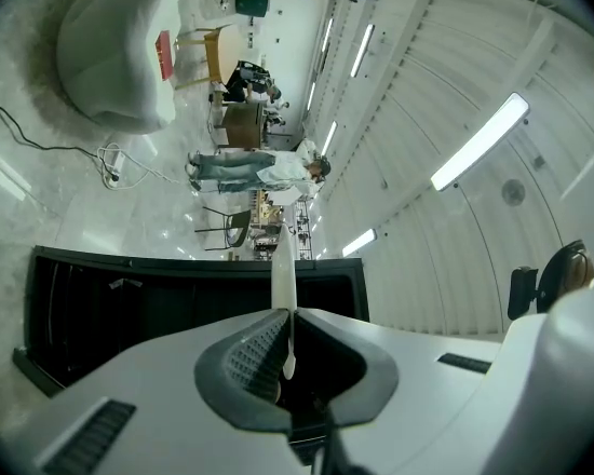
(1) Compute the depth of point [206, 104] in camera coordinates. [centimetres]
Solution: ~169.0 centimetres
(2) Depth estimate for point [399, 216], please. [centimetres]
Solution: ~247.2 centimetres
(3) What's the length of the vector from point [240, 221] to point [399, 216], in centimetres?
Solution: ~247.4 centimetres
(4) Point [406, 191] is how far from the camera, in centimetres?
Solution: ~216.4 centimetres
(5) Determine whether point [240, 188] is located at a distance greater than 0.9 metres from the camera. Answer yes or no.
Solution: Yes
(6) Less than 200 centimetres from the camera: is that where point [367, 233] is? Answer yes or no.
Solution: No
